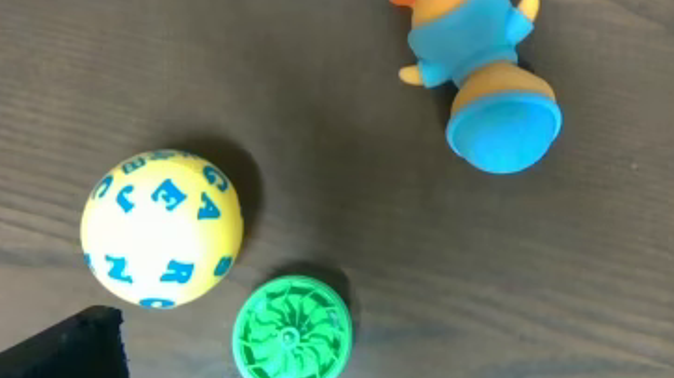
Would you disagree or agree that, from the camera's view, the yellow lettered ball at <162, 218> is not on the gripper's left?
disagree
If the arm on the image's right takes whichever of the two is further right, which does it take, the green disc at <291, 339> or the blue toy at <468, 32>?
the blue toy
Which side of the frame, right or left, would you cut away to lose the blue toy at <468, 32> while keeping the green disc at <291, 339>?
right
